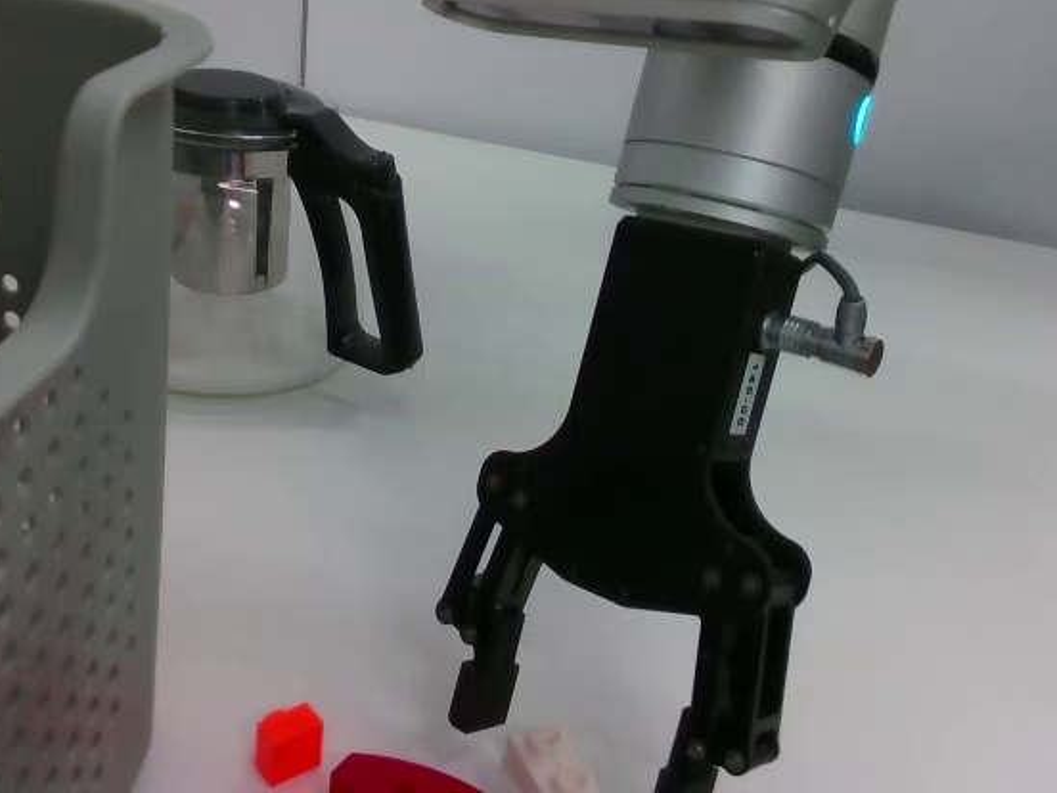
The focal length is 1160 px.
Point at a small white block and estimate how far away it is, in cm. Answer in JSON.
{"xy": [539, 755], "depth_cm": 32.7}
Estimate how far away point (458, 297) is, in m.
0.62
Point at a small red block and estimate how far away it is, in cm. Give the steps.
Location: (288, 734)
Opposite edges: (256, 757), (322, 727)
Size in pixels = sqrt((322 - 256)^2 + (757 - 727)^2) = 72 px
True size: about 1.9 cm
Depth = focal length * true size / size in pixels = 1160 * 1.9 / 72 = 30.6 cm
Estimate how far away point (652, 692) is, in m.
0.37
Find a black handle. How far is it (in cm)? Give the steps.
Location: (330, 169)
Opposite edges: (329, 109), (388, 373)
Size in pixels = sqrt((388 - 329)^2 + (373 - 109)^2) = 271 px
True size: about 11.1 cm
Depth = focal length * true size / size in pixels = 1160 * 11.1 / 271 = 47.5 cm
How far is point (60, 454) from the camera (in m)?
0.22
